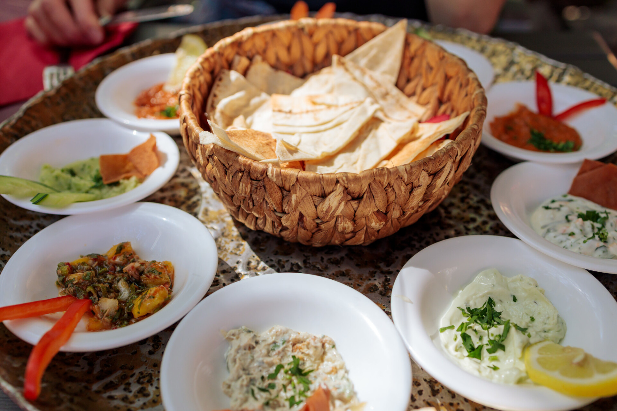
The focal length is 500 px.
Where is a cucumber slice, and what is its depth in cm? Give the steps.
Pixel: (61, 198)
Edge pixels: (30, 200), (95, 196)
Size in the image = sqrt((95 - 30)**2 + (200 - 196)**2) = 65 px
Physical size ~ 4.7 cm
Depth = focal length * physical size / size in the image = 500 * 4.7 / 65 = 36.2 cm
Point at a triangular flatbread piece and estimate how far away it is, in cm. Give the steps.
Pixel: (423, 140)
Edge pixels: (379, 166), (468, 111)
Size in the image = sqrt((468 - 379)**2 + (166 - 111)**2) = 105 px
Physical size ~ 7.6 cm
Depth = focal length * physical size / size in the image = 500 * 7.6 / 105 = 36.2 cm
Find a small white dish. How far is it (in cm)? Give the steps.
Pixel: (131, 88)
Edge pixels: (115, 121), (166, 53)
Size in the image = sqrt((166 - 115)**2 + (121 - 53)**2) = 85 px
Physical size ~ 8.7 cm
Depth = focal length * physical size / size in the image = 500 * 8.7 / 85 = 51.2 cm
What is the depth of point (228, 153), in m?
0.32
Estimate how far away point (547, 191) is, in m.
0.41
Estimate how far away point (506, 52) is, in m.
0.59
